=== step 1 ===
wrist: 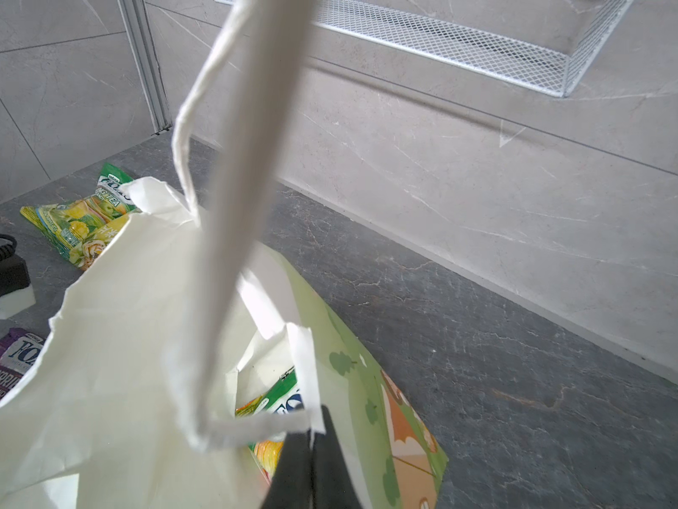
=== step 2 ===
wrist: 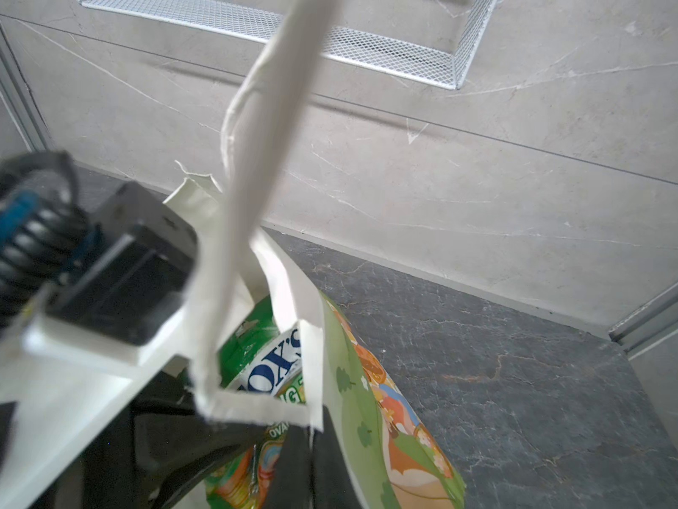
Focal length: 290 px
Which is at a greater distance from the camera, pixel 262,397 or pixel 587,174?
pixel 587,174
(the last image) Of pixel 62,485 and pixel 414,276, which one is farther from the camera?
pixel 414,276
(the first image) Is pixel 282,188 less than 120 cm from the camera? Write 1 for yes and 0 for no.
1
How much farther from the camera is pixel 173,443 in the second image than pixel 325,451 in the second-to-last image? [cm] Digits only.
4.0
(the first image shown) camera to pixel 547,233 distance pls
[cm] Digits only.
45.0
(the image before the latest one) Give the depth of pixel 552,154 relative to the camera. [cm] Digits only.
39.5
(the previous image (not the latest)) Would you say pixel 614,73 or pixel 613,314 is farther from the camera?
pixel 613,314
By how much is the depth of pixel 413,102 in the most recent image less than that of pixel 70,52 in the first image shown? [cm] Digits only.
11.6
